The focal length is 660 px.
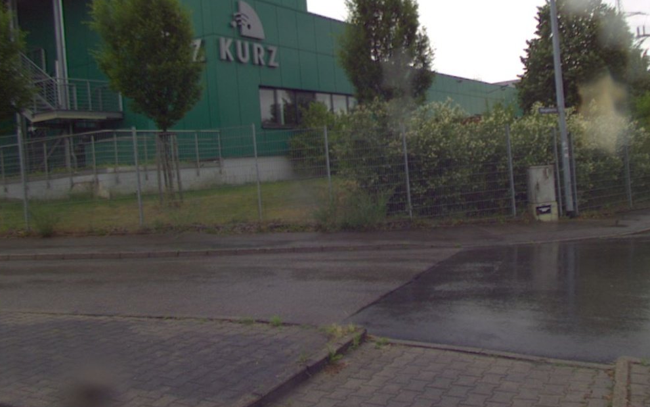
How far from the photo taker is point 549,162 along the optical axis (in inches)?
595

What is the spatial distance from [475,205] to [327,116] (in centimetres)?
1106

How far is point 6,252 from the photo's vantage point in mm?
14678

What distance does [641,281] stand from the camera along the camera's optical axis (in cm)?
1734

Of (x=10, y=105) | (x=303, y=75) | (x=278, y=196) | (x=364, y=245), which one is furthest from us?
(x=303, y=75)

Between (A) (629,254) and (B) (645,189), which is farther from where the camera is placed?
(B) (645,189)

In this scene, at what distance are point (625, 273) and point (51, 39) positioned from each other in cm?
2285

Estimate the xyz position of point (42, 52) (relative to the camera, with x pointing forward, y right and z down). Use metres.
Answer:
(27.00, -11.39, -5.94)

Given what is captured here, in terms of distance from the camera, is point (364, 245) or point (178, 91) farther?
point (178, 91)

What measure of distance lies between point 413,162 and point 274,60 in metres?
11.6

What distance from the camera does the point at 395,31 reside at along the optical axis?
16525mm

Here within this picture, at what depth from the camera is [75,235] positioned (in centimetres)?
1423

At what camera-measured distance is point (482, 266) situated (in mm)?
15755

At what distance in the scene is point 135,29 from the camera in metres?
15.3

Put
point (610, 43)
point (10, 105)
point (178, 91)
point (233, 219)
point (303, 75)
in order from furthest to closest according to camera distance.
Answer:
point (303, 75) → point (610, 43) → point (10, 105) → point (178, 91) → point (233, 219)

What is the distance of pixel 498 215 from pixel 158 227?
7.69m

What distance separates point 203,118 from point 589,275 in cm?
1339

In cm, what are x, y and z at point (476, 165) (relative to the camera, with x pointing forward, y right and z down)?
(1508, 356, -86)

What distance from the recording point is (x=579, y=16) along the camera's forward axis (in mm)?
22527

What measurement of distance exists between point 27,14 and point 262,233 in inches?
766

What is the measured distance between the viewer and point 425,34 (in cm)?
1756

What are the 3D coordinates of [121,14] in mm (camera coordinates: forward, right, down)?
(15279, -4693, -4272)
